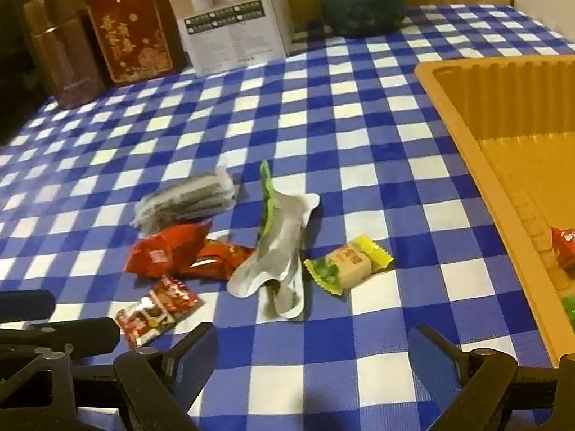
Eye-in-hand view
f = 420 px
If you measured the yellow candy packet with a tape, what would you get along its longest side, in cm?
4.7 centimeters.
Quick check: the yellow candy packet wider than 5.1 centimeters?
No.
